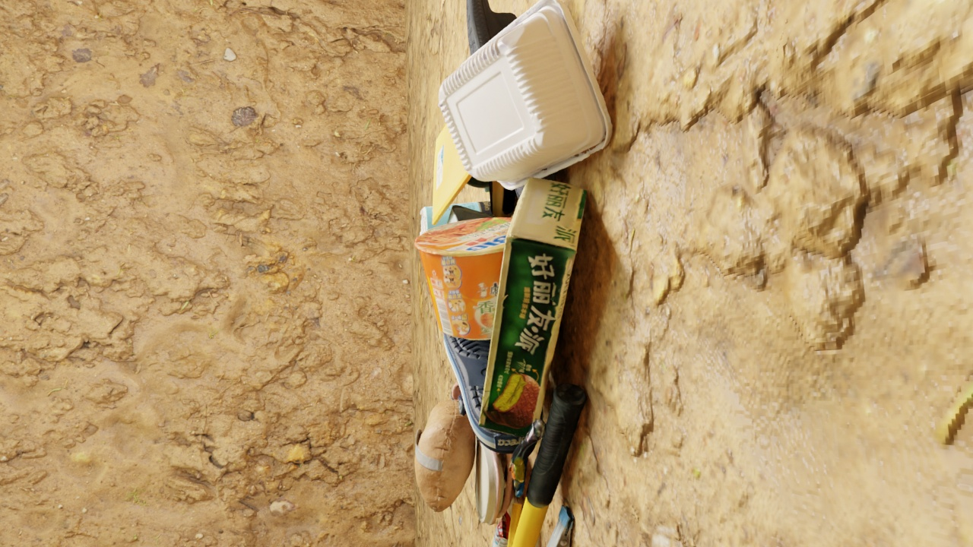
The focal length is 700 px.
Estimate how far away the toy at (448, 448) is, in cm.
98.5
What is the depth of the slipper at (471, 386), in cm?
84.8
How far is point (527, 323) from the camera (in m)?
0.651
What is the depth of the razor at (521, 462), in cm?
69.4
